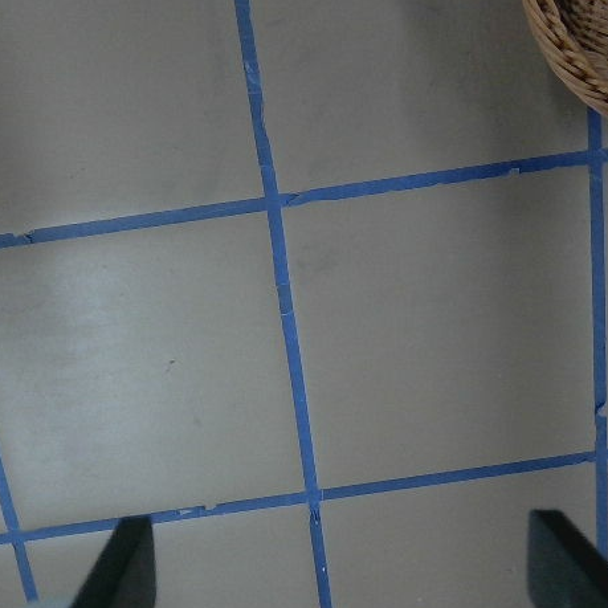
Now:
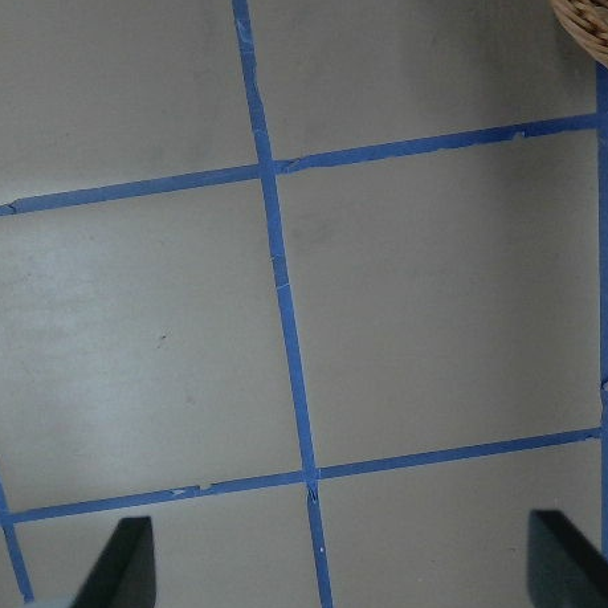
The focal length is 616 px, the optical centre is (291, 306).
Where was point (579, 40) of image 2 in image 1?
[569, 85]
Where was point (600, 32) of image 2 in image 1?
[589, 78]
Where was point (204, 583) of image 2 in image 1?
[209, 602]
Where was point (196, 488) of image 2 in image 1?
[202, 508]
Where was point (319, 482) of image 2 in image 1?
[322, 503]
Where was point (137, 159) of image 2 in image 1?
[149, 192]
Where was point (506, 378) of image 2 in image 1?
[503, 403]
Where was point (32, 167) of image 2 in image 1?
[49, 199]
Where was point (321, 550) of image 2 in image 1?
[323, 570]
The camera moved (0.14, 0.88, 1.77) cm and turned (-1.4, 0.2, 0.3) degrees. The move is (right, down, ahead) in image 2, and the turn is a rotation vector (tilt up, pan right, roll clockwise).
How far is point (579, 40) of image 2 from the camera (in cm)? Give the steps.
Same point in image 1: (569, 85)
Lens distortion: small
Without the rotation = (569, 85) rotated by (1.4, -0.2, -0.3) degrees = (568, 67)
Parallax in y = 67 - 40 = 27 px
Pixels from centre = 67 - 306 = -239 px
Depth = (focal length * move down - pixels from centre * move ahead) / parallax = (616 * 0.88 - (-239) * 1.77) / 27 = (542.08 - (-423.03)) / 27 = 965.11 / 27 = 35.7 cm
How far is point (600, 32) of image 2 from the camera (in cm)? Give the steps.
Same point in image 1: (589, 78)
Lens distortion: small
Without the rotation = (589, 78) rotated by (1.4, -0.2, -0.3) degrees = (588, 60)
Parallax in y = 60 - 32 = 28 px
Pixels from centre = 60 - 306 = -246 px
Depth = (focal length * move down - pixels from centre * move ahead) / parallax = (616 * 0.88 - (-246) * 1.77) / 28 = (542.08 - (-435.42)) / 28 = 977.5 / 28 = 34.9 cm
